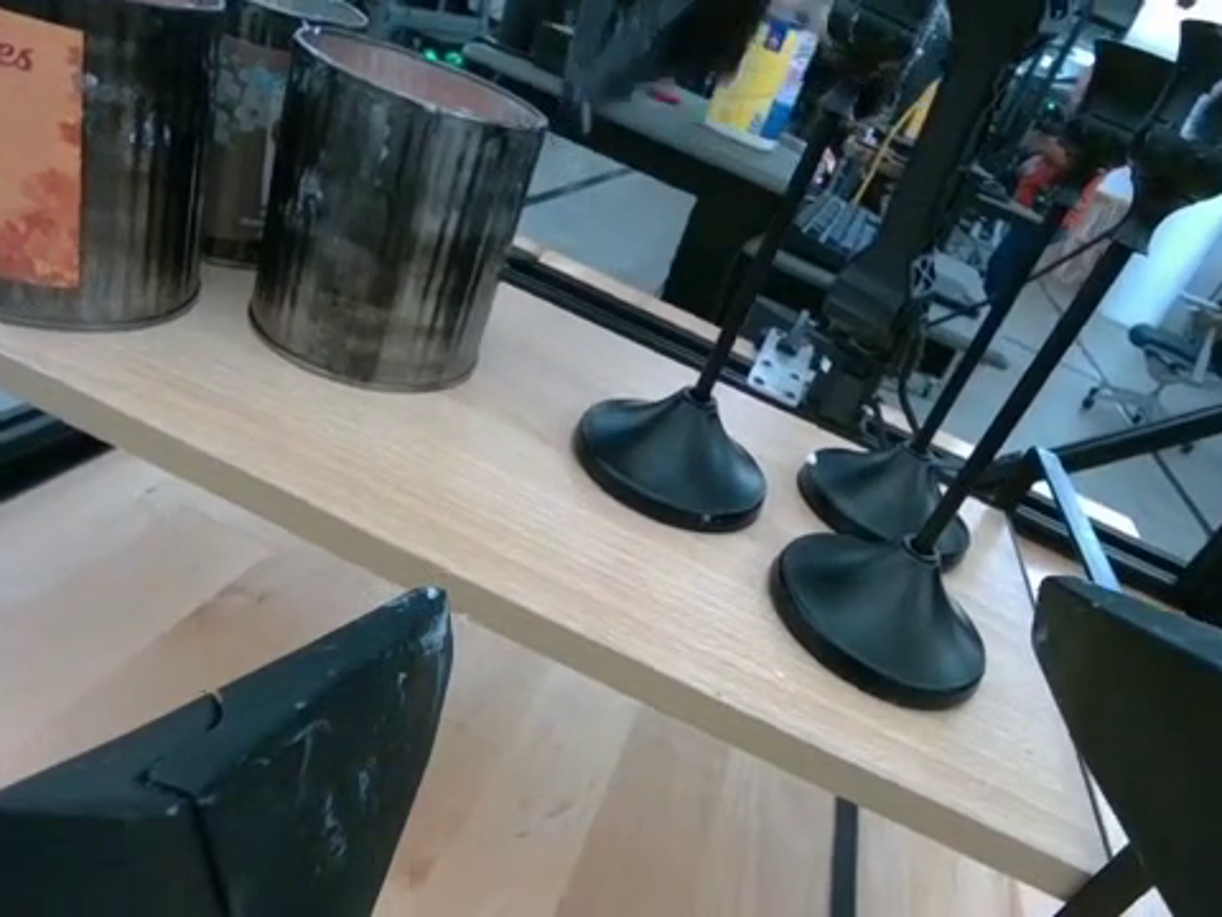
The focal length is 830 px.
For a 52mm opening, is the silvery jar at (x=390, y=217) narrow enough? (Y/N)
N.
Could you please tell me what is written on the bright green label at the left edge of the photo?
The label is orange, not green; only "es" is visible.
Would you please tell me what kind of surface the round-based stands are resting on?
A light wooden shelf or board.
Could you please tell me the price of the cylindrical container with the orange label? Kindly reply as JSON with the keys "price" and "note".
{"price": null, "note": "Sorry, the price can't be determined from the photo."}
